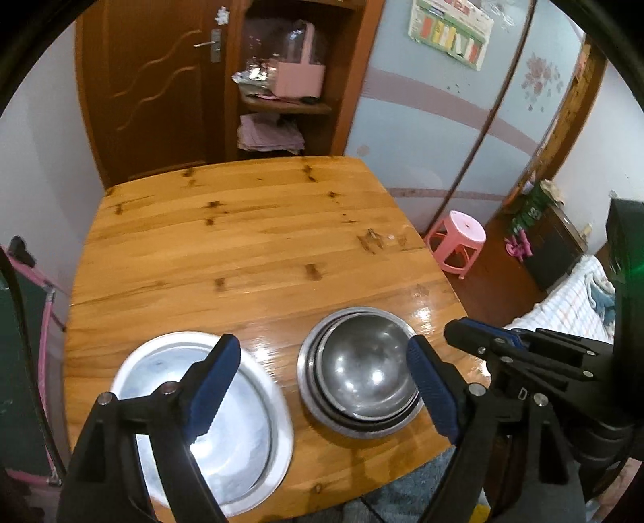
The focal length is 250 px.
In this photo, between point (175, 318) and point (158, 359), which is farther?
point (175, 318)

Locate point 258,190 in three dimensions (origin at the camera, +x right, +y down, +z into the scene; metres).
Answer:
(-0.125, -0.163, 0.465)

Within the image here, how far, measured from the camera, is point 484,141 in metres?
0.960

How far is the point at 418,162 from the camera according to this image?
0.999 metres

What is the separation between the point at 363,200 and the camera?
499 mm

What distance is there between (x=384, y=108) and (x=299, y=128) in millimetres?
482

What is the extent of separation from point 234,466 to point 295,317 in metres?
0.206

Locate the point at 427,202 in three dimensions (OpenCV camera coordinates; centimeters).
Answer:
(60.1, -39.7, 126.9)

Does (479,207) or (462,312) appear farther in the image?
(479,207)

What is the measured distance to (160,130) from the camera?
0.998m

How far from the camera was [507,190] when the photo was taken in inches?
55.82

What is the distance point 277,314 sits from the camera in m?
0.323

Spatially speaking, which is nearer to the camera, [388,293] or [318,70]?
[388,293]

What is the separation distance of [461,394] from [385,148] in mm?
1007

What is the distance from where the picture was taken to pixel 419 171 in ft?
3.454

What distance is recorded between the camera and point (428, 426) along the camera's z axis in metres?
0.259
